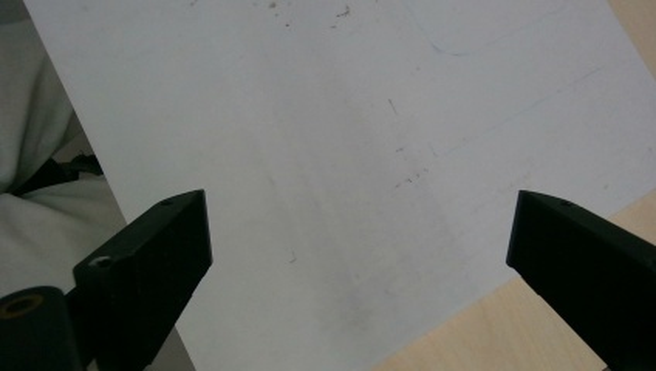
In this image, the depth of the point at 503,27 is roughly 0.326 meters.
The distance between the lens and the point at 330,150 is 0.286 meters.
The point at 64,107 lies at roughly 0.423 meters from the camera.
